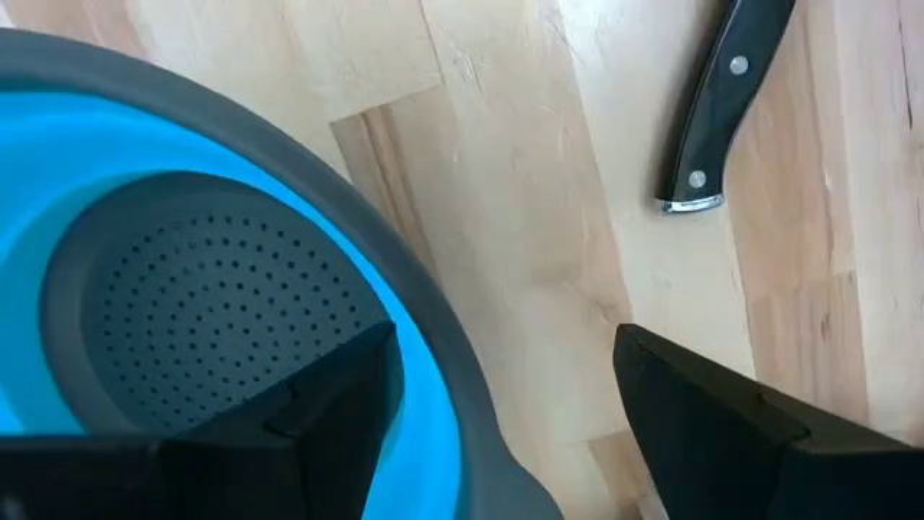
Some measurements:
how much sideways and how much vertical for the gripper to target the knife @ [739, 58]
Answer:
right: 0.077 m and up: 0.064 m
How far forward must the end effector still travel before its fingertips draw level with the knife @ [739, 58]?
Answer:
roughly 0.065 m
